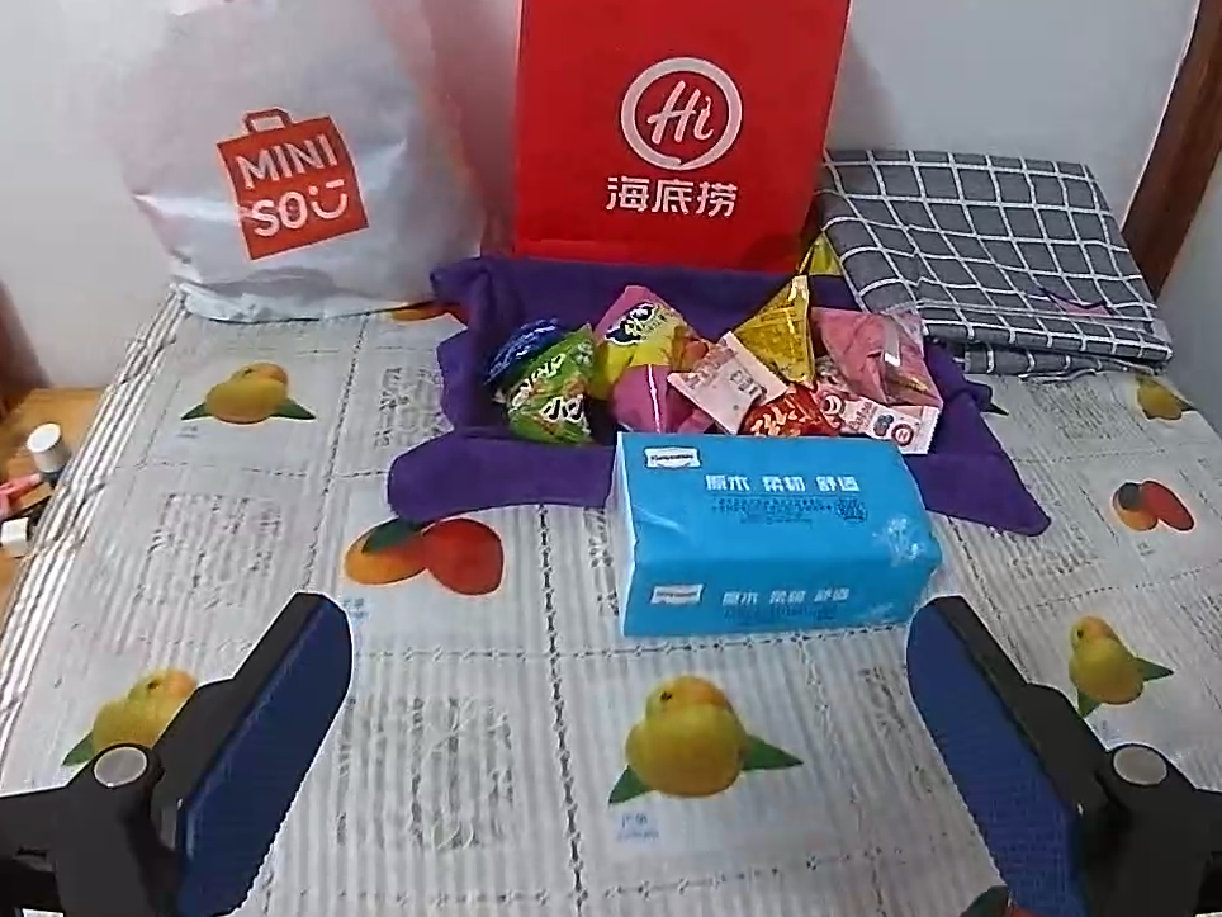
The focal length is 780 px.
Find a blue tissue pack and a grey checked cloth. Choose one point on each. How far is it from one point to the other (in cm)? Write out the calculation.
Blue tissue pack: at (738, 533), depth: about 34.8 cm
Grey checked cloth: at (1012, 259), depth: about 63.8 cm
Gap in the image plane: about 35.0 cm
Depth gap = 63.8 - 34.8 = 29.0 cm
Straight-line distance = sqrt(gap in the image plane^2 + depth gap^2) = sqrt(35.0^2 + 29.0^2) = 45.5 cm
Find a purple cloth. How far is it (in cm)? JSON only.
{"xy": [469, 471], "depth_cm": 40.8}
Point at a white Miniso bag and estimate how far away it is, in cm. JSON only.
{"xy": [259, 64], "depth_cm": 40.7}
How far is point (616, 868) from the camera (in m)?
0.270
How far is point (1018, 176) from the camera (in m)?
0.679
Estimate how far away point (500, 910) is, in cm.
25.0
